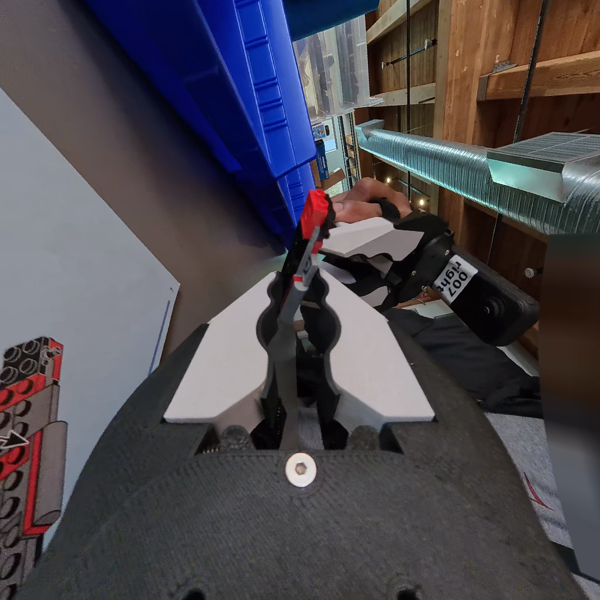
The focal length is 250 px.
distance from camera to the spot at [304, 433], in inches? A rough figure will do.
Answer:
14 inches
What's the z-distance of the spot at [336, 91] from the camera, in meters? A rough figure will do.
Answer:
1.42 meters
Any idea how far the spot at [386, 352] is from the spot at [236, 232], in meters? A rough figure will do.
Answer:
0.23 meters
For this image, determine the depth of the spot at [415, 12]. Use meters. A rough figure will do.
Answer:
4.04 meters
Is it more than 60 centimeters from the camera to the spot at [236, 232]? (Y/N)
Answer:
N
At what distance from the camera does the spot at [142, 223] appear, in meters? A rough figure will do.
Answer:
0.12 meters
